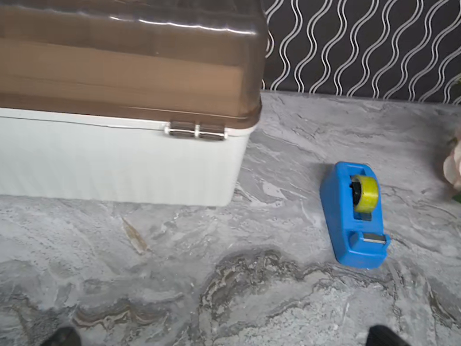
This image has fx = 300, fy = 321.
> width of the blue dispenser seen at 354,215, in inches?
2.6 in.
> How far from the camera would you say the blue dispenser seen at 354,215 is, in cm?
35.3 cm.
